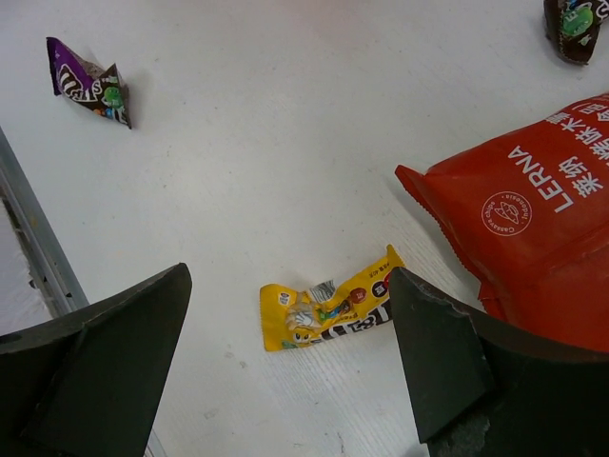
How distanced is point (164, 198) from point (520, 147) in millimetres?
311

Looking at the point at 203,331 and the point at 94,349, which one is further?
the point at 203,331

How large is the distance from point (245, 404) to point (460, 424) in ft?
0.892

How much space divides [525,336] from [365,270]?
0.194 m

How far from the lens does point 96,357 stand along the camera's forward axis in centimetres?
8.4

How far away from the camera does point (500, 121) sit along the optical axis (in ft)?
0.999

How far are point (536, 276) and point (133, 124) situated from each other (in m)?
0.394

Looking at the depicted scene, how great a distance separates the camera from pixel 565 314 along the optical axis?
7.90 inches

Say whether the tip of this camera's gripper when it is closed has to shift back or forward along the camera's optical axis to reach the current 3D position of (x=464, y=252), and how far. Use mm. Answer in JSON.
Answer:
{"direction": "forward", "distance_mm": 95}

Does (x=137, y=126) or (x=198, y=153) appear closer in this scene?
(x=198, y=153)

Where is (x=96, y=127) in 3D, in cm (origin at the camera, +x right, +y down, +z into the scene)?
(-23.2, -11.9, 41.1)

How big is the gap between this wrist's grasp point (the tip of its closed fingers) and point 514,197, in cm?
14.7

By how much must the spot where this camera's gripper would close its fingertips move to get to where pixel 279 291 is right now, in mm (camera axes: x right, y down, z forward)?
(-14, 29, 143)

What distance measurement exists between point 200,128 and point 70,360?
13.17 inches

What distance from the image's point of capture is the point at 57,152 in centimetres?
41.9

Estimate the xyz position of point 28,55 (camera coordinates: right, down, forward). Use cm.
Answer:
(-34.2, -22.0, 45.5)

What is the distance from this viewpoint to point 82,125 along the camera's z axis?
416 millimetres

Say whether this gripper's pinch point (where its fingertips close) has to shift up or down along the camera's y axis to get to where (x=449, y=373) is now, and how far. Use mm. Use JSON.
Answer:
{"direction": "down", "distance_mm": 18}

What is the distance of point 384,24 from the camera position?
0.343 metres

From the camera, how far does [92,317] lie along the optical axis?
91 millimetres

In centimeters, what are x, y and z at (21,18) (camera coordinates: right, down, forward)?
(-35.8, -27.3, 46.8)

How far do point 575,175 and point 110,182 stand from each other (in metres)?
0.404

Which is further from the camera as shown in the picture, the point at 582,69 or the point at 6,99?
the point at 6,99

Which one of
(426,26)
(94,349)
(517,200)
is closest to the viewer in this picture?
(94,349)

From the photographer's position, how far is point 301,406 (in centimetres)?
30.9

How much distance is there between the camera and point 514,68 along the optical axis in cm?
30.8

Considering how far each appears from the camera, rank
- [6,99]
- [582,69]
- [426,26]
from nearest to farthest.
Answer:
1. [582,69]
2. [426,26]
3. [6,99]
